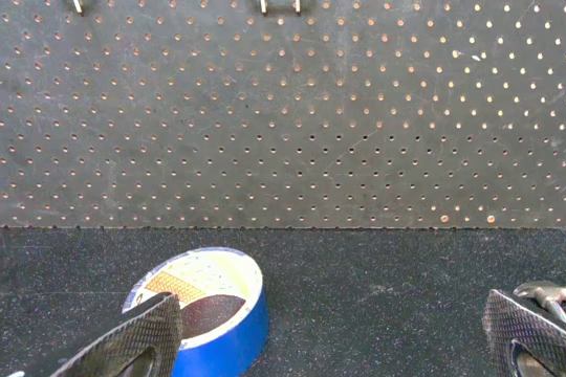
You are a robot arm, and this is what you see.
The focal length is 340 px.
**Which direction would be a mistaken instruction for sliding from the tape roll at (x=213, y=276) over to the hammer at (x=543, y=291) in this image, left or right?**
left

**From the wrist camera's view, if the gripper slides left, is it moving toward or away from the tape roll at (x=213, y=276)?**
toward

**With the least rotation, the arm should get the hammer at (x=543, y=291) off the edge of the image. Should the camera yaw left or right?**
left

